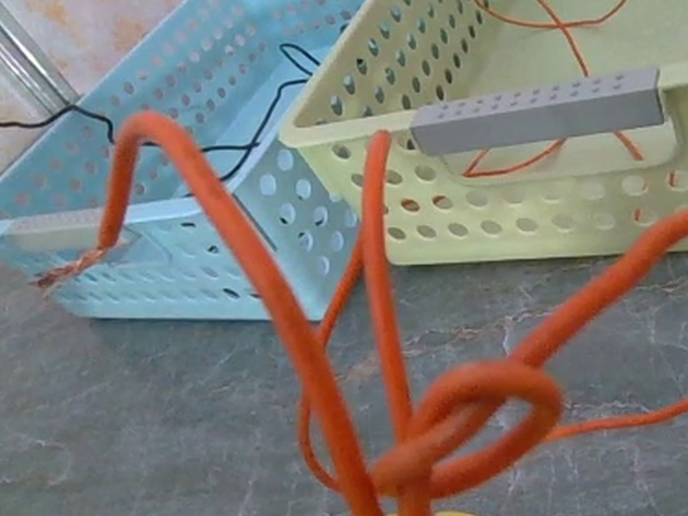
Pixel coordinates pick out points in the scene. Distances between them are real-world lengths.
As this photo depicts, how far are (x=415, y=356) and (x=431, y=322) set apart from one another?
1.7 cm

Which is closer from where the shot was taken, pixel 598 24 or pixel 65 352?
pixel 598 24

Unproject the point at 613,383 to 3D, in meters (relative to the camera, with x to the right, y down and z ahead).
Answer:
(0.088, 0.041, 0.228)

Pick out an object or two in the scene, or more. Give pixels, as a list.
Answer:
- orange cable [472, 415]

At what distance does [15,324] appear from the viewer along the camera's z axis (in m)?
0.48

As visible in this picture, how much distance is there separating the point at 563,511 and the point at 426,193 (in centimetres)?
12.4

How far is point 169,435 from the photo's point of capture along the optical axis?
32.6 centimetres

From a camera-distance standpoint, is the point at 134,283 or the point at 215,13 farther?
the point at 215,13

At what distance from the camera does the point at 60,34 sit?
30.03 inches

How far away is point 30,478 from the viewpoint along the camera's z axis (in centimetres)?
35.6

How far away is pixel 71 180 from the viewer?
0.44m

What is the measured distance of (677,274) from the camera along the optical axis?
245 millimetres

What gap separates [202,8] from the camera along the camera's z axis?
526 mm

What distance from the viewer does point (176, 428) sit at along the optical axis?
1.074 ft

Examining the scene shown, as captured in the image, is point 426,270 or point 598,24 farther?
point 598,24

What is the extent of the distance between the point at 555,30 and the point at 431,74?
9.0 cm

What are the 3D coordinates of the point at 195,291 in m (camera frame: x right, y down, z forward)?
(-0.068, 0.016, 0.346)

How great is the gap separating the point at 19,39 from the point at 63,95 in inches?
2.61
